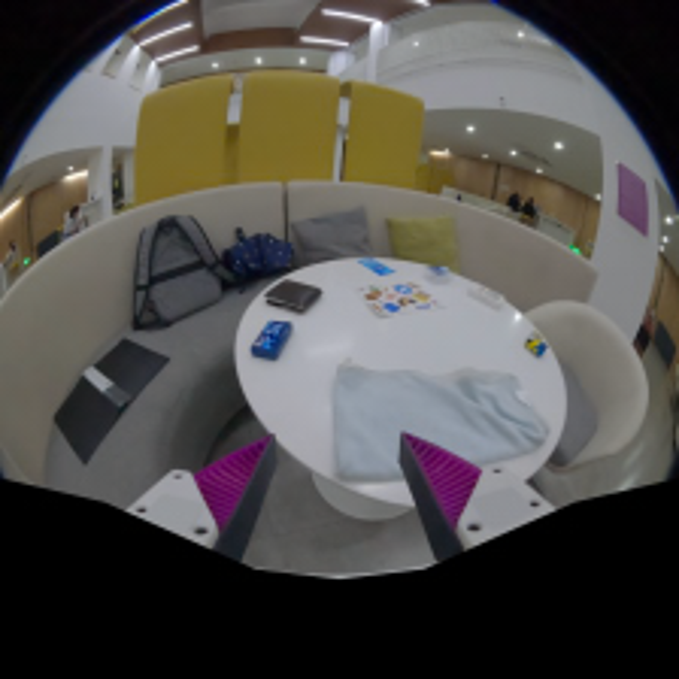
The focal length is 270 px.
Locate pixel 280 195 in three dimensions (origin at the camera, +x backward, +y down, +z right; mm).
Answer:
(-1230, -754, -313)

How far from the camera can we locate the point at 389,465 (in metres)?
0.313

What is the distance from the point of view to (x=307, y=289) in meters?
0.650

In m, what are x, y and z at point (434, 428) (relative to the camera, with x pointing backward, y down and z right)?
(-0.367, 0.136, 0.144)

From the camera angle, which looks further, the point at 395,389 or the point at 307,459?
the point at 395,389

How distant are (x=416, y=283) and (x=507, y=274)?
94.8 cm

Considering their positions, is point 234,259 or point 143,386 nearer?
point 143,386

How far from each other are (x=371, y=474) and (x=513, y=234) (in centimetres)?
153.3

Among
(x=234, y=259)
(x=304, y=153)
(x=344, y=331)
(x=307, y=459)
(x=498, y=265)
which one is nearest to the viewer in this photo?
(x=307, y=459)

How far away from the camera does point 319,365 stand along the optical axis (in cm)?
47.7

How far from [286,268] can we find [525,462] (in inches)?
48.36

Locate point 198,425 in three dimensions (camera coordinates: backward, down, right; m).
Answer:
(-0.744, 0.285, -0.461)

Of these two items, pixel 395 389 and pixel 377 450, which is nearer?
pixel 377 450

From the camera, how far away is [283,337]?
0.504 m

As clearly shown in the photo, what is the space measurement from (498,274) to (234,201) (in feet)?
4.948

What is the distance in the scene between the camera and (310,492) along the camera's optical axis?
0.890 meters

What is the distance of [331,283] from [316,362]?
12.64 inches

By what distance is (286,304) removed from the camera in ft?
1.974

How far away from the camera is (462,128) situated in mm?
4312

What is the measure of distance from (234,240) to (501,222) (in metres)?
1.488

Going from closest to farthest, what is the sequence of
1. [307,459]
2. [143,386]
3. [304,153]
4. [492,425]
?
[307,459] < [492,425] < [143,386] < [304,153]

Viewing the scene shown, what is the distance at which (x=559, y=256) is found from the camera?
1.048m

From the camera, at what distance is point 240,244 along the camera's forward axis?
1.087 meters
